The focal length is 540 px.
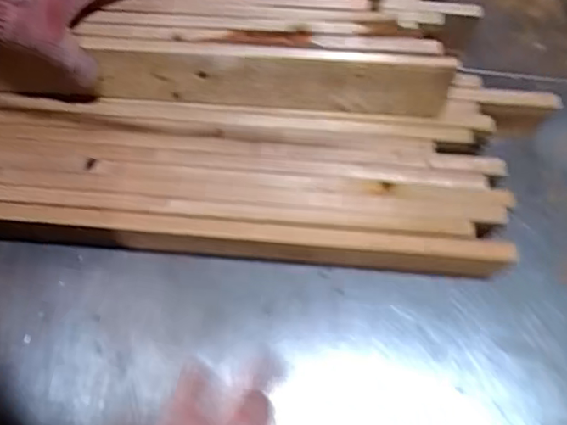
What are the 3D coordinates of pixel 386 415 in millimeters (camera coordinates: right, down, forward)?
(81, 160, 448)

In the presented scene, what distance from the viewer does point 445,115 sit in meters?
0.483

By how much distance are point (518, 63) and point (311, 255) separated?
342 millimetres

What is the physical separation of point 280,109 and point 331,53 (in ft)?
0.231

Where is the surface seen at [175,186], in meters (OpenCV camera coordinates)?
(-0.093, -0.023, 0.457)

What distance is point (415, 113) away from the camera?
481 mm

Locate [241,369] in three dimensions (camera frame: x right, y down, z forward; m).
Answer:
(-0.035, 0.128, 0.452)

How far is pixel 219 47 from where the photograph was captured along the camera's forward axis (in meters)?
0.442

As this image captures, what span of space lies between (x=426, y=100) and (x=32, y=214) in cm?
34.9

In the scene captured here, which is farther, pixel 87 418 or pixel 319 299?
pixel 319 299

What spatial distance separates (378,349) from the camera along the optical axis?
0.465 meters

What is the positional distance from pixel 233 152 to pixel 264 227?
0.248ft

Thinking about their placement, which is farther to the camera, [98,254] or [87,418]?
[98,254]

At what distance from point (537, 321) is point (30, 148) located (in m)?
0.466

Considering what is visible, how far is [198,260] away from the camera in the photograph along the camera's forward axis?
49.8cm

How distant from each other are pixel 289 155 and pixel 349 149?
54mm

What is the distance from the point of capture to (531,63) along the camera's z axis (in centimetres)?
61.2

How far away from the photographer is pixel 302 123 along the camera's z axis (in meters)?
0.486

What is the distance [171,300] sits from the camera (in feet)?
1.566

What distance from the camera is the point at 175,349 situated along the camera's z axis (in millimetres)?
457
